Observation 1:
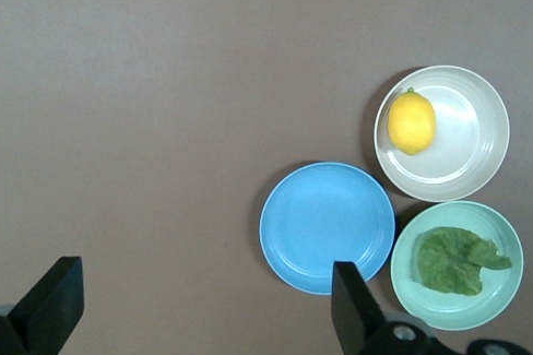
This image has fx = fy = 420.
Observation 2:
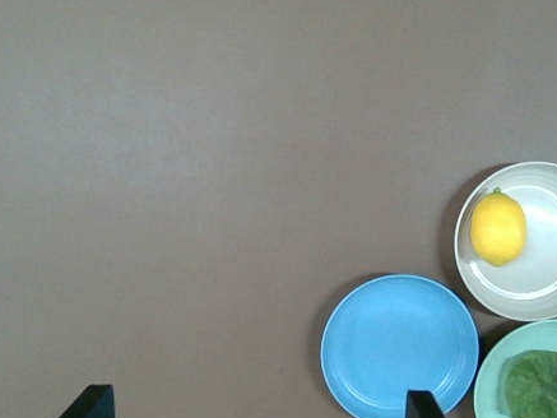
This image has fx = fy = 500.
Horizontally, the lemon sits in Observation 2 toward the right.
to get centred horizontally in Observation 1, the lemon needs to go left.
